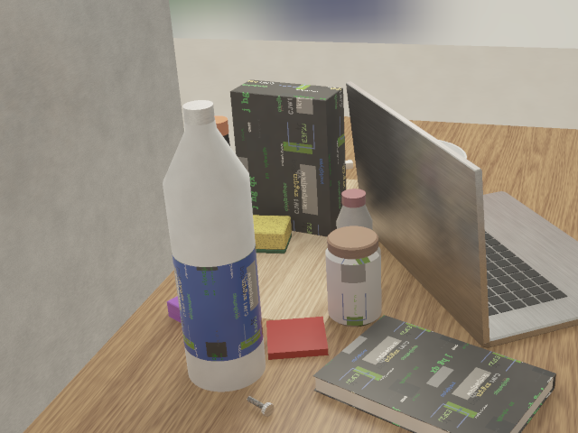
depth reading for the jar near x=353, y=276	97.3 cm
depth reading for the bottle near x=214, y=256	84.0 cm
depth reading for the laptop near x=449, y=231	95.4 cm
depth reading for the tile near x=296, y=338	97.9 cm
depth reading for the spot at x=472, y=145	152.3 cm
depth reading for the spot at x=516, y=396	84.4 cm
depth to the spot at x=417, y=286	108.8 cm
